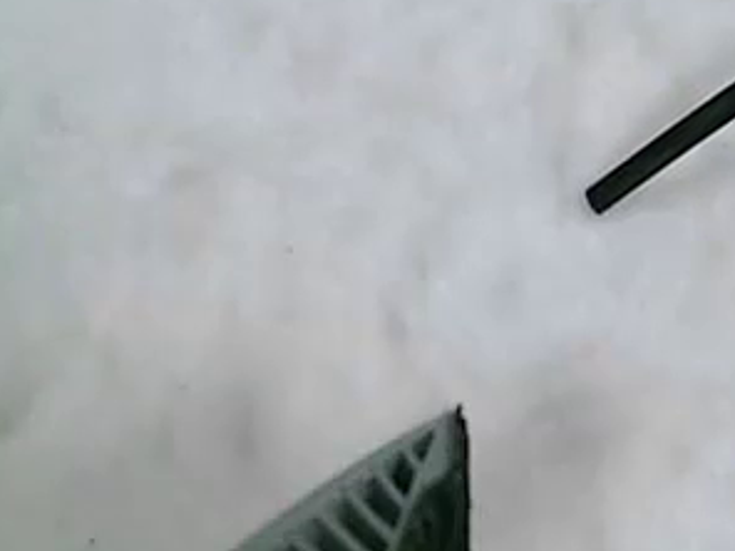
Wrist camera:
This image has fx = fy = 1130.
How far away from the viewer does the point at (x=338, y=331) sit in m? Roughly is fine.
Answer:
0.17
camera to the point at (x=545, y=539) distance pls
Report lengths in m. Roughly is fine.
Answer:
0.16
Judge whether the point at (x=165, y=299) lies more than 0.08 m away from the camera. Return a boolean.
Answer:
True
Work out how far the point at (x=63, y=3) is from the camera's viewpoint. Report lengths in m. Roughly is fine.
Answer:
0.20
Say how far the point at (x=545, y=539) is from the point at (x=209, y=18). Report lengths in m. Roughly is fine.
Answer:
0.10
